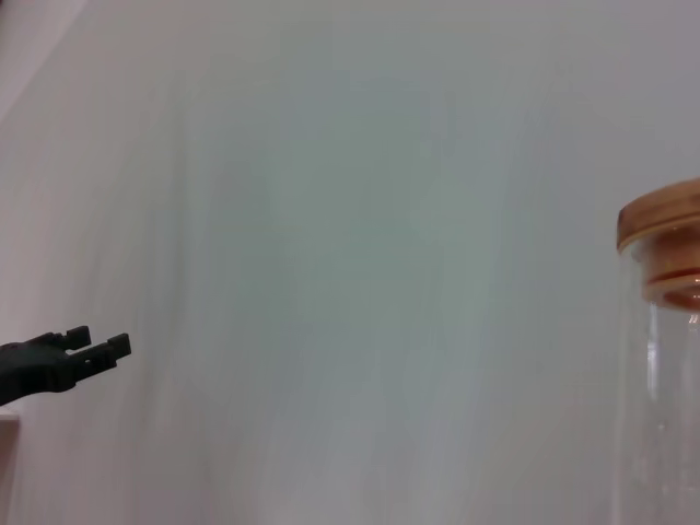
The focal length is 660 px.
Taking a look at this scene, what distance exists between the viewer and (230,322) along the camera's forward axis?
1.523 feet

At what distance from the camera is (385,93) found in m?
0.40

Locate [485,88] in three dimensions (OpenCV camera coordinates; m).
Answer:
(0.069, -0.096, 0.361)

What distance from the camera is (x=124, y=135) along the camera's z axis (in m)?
0.65

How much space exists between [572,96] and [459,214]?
0.08m

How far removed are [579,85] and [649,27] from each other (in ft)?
0.13

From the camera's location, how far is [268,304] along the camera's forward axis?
1.431ft

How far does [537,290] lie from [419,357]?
73 millimetres

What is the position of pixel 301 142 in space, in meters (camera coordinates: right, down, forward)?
(-0.037, -0.081, 0.440)

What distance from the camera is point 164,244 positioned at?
0.56 metres

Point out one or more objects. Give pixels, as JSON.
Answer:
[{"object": "glass dispenser", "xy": [663, 361]}]

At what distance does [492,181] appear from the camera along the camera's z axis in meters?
0.35

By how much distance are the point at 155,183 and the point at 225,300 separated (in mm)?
171

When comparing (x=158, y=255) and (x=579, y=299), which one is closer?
(x=579, y=299)

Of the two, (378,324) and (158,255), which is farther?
(158,255)

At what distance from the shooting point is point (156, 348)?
0.54 meters

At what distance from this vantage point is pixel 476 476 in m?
0.33
